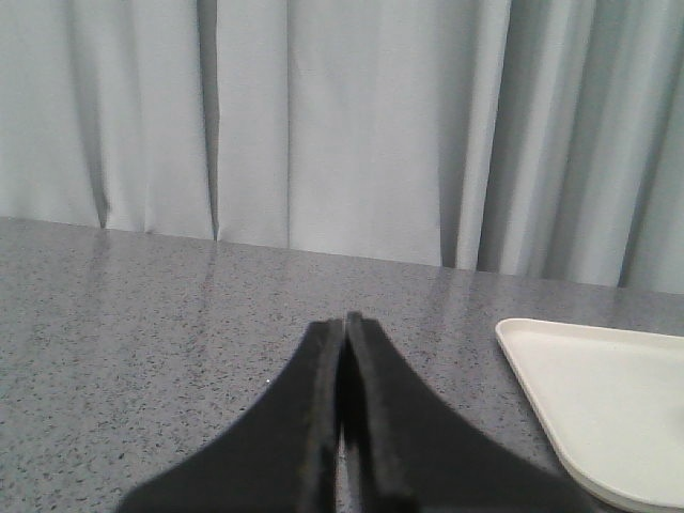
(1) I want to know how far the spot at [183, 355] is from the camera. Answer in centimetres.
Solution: Its depth is about 36.4 centimetres.
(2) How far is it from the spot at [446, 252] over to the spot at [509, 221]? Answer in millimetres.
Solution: Just about 86 millimetres.
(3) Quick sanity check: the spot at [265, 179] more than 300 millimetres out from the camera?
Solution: yep
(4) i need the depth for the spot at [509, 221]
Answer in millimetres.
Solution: Roughly 653 millimetres from the viewpoint.
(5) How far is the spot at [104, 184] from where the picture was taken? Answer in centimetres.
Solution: Its depth is about 64.5 centimetres.
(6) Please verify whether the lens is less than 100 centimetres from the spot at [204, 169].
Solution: yep
